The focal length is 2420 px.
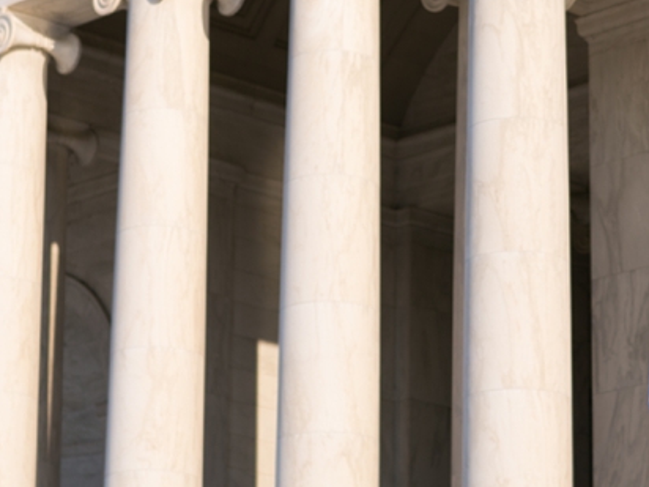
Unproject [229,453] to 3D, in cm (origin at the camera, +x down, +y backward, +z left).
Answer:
(567, -6583, 257)

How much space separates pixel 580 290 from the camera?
73655 mm

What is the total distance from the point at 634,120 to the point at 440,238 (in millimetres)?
17744

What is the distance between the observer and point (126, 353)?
49390mm

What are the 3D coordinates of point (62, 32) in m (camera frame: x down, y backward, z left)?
(-4.82, -55.53, 5.98)

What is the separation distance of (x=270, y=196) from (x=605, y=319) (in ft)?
59.7

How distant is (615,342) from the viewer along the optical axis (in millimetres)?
51629

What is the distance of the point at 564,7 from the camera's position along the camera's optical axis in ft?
150

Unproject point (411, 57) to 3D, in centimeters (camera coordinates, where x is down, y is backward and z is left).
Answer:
(-531, -6893, -249)

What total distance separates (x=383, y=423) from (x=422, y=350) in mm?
2345

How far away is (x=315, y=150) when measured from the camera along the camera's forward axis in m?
46.6

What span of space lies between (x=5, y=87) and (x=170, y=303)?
8.06 meters

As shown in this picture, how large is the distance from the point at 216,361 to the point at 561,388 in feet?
81.8

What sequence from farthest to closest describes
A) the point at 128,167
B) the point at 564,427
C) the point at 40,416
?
the point at 40,416
the point at 128,167
the point at 564,427

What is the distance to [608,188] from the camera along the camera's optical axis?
5273 centimetres

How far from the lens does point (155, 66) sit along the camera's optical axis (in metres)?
50.7

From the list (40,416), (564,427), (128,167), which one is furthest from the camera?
(40,416)

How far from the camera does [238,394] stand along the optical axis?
66469 millimetres

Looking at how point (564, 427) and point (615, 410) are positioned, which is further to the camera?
point (615, 410)

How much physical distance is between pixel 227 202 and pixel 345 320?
2223 cm

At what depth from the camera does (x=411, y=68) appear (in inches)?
2716

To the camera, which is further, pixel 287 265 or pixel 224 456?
pixel 224 456

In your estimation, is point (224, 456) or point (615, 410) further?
point (224, 456)
